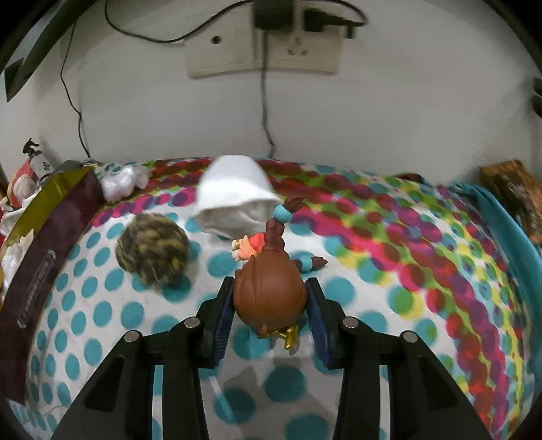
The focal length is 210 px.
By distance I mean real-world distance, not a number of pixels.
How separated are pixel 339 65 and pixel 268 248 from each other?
0.20 m

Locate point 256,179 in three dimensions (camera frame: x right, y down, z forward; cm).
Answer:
(-1.1, -3.8, 15.4)

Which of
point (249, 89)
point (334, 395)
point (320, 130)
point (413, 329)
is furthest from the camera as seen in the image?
point (320, 130)

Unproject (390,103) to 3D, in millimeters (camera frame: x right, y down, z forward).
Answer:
(134, -141, 171)

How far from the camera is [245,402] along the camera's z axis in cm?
8.9

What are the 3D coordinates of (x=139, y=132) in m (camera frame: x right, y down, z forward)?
(-0.207, -0.153, 0.256)

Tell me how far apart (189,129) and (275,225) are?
22.3 cm

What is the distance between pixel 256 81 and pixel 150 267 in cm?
21.1

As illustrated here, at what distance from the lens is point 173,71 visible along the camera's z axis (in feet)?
0.60

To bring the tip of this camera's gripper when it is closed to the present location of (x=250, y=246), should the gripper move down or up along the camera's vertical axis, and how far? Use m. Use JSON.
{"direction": "up", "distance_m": 0.027}

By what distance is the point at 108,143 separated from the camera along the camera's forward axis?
276 millimetres

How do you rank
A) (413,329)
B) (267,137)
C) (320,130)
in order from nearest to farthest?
1. (413,329)
2. (320,130)
3. (267,137)

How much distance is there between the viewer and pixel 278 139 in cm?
23.9

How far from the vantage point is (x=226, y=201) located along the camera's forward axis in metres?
0.14

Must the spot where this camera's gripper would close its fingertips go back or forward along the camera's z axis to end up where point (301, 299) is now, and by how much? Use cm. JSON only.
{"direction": "back", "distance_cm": 3.7}

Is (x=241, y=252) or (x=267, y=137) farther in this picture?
(x=267, y=137)

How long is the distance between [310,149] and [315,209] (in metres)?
0.09

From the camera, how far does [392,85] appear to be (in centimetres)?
15.5

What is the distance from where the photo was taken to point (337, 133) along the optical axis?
8.54 inches

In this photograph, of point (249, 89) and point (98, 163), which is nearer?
point (249, 89)

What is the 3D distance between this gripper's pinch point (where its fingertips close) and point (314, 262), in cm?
3.7

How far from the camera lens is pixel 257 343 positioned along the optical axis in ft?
0.38

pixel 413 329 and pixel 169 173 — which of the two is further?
pixel 169 173

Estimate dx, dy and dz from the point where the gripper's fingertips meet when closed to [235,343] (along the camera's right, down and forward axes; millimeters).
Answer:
(-22, 34, -15)

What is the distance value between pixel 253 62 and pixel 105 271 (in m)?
0.26

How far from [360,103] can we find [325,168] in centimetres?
9.2

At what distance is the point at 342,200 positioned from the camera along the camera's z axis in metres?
0.20
